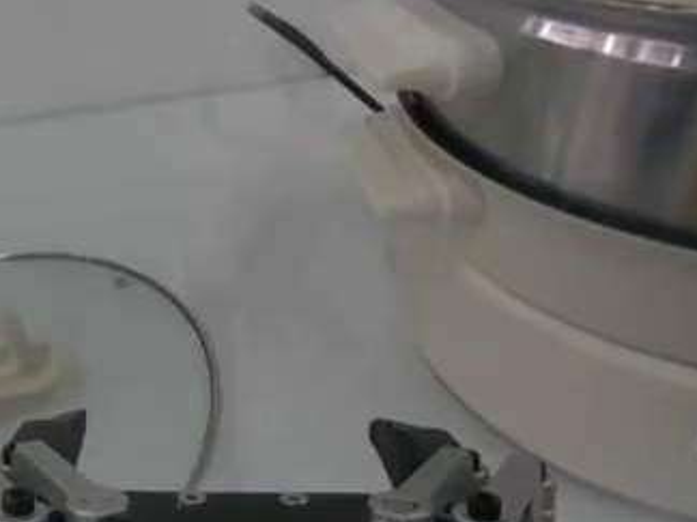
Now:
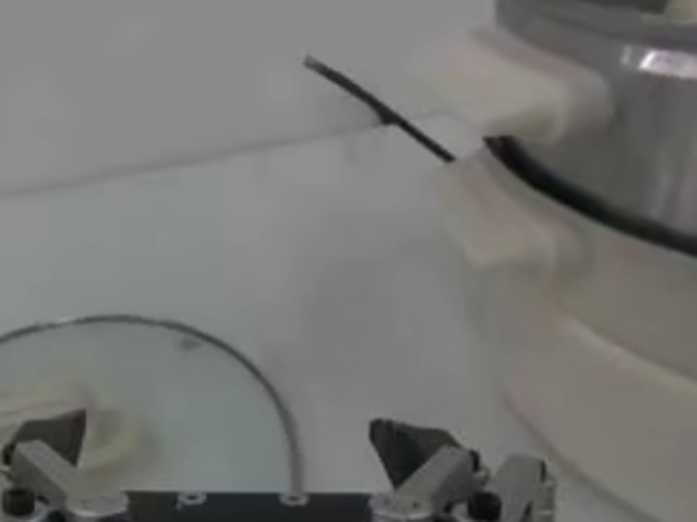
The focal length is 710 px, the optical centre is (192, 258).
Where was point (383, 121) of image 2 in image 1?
[325, 72]
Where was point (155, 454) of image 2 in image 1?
[81, 387]
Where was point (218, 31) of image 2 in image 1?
out of view
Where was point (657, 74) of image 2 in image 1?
[551, 41]
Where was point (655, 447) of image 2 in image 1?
[534, 387]
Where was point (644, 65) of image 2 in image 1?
[543, 32]
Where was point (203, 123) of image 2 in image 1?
[145, 64]
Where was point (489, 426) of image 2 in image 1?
[396, 366]
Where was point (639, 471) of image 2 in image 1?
[521, 408]
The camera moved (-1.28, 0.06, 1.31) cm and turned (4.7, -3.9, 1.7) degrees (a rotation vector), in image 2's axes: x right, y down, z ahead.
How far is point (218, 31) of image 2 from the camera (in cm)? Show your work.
Same point in image 1: out of view, so can't triangulate
Depth by eye ≈ 63.4 cm
